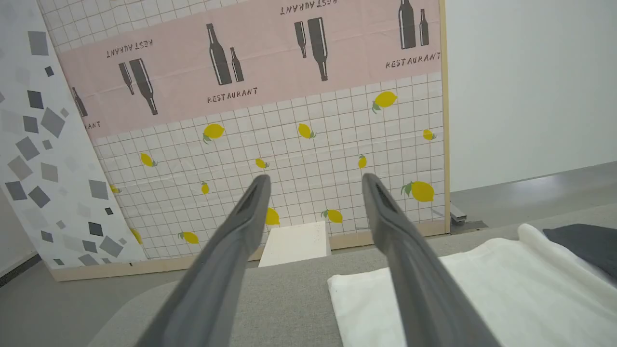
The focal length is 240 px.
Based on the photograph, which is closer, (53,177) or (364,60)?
(364,60)

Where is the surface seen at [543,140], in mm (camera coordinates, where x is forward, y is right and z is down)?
(997, 1056, -109)

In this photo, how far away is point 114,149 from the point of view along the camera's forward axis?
0.882 metres

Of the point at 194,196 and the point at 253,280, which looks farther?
the point at 194,196

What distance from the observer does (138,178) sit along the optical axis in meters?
0.918

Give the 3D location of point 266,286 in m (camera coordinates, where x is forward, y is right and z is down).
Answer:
(0.372, -0.061, 0.191)

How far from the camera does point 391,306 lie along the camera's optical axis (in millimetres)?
286

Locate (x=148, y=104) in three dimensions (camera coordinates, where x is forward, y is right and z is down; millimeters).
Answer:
(826, -548, -213)

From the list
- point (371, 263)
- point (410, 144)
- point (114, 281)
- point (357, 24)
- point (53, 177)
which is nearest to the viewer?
point (371, 263)

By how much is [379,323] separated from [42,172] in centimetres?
133.2

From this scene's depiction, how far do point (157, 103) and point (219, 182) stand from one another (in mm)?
352

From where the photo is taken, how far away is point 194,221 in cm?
97.0

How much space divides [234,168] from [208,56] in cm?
39.0

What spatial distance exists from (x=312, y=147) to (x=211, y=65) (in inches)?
16.97

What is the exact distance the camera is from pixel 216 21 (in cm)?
73.9

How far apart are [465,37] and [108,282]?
1860 mm

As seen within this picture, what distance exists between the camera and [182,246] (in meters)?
1.012

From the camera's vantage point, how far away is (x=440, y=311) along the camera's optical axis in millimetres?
62

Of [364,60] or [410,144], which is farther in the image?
[410,144]

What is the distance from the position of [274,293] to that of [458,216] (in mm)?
867

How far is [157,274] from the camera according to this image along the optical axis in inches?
41.50

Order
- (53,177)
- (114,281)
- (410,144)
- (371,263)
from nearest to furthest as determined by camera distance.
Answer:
(371,263), (410,144), (53,177), (114,281)

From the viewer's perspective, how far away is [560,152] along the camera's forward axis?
100.9 cm
